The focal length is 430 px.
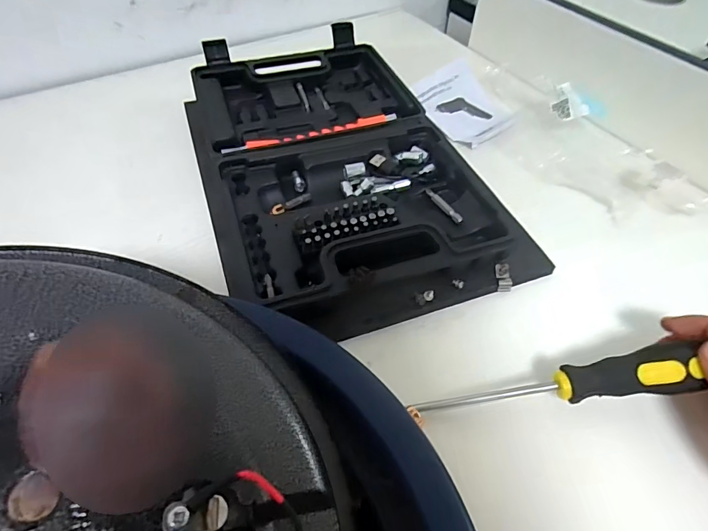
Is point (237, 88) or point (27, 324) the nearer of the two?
point (27, 324)

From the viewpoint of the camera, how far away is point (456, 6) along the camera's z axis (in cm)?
71.8

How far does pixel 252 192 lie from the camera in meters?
0.362

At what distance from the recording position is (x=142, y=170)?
0.414 m

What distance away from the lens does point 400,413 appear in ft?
0.623

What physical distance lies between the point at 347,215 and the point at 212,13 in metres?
0.398

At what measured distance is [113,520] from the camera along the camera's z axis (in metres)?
0.141

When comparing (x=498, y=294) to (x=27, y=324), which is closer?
(x=27, y=324)

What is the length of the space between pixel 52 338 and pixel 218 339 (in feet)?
0.189

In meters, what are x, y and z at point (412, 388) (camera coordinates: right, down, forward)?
(0.039, 0.082, 0.288)

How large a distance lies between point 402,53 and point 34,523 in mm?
677

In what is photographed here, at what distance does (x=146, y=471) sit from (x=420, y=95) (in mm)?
452

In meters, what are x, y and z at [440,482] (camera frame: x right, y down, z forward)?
(0.035, 0.087, 0.173)

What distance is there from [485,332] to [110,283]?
245mm

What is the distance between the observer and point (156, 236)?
0.359 metres

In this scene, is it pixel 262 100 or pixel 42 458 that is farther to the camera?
pixel 262 100

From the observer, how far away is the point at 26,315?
15.8 cm

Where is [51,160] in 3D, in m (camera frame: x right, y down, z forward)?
(-0.297, -0.103, 0.424)

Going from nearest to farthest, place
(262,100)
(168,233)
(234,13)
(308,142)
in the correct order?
1. (168,233)
2. (308,142)
3. (262,100)
4. (234,13)

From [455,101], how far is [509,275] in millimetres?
256

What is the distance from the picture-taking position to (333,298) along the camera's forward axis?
295 mm

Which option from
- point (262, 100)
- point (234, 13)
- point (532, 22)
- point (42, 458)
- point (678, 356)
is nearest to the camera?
point (42, 458)

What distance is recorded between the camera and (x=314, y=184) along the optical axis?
385 mm
